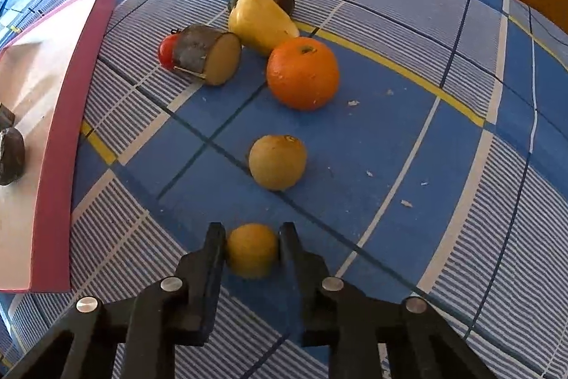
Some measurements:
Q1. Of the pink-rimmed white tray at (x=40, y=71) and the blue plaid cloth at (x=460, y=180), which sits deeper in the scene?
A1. The farther one is the pink-rimmed white tray.

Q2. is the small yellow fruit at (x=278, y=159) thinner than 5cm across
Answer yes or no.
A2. yes

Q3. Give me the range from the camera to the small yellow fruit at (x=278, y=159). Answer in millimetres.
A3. I'd estimate 121mm.

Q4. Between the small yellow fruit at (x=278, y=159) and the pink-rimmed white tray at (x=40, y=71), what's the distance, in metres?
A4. About 0.275m, straight-line.

